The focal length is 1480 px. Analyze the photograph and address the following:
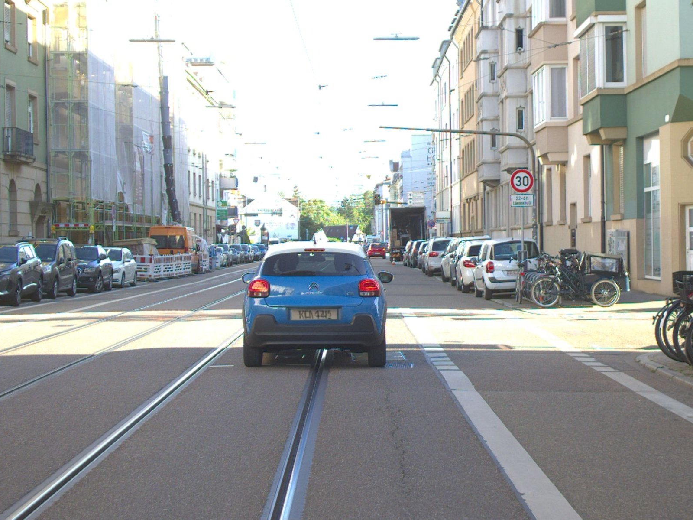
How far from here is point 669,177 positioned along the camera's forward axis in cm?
3696

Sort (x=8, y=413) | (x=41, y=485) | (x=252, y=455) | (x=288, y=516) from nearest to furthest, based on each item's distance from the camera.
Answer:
(x=288, y=516) → (x=41, y=485) → (x=252, y=455) → (x=8, y=413)

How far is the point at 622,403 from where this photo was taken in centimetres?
1409

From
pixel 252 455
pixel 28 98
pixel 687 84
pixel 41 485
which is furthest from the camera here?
pixel 28 98

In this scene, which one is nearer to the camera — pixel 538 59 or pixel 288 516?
pixel 288 516

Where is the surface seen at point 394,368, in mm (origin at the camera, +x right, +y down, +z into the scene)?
(549, 1227, 16997)

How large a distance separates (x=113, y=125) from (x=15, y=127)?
979 centimetres

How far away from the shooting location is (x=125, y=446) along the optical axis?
1137 centimetres

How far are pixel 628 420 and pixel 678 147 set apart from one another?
74.1 ft

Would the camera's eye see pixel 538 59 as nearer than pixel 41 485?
No

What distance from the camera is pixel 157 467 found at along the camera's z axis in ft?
33.2

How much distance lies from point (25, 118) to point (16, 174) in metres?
3.41

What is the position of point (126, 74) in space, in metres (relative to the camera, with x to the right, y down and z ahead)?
(-10.02, -8.41, 67.67)

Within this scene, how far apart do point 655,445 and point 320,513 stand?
12.5 feet

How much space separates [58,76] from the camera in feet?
202

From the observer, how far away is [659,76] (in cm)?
3758

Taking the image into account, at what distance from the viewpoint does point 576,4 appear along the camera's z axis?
49927 millimetres

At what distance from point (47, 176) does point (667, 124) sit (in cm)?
3066

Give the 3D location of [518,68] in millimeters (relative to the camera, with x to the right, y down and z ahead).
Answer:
(7188, -7957, 62098)

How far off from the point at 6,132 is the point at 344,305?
3815 centimetres

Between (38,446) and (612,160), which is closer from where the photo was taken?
(38,446)

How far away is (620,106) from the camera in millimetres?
39140

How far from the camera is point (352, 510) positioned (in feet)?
27.6
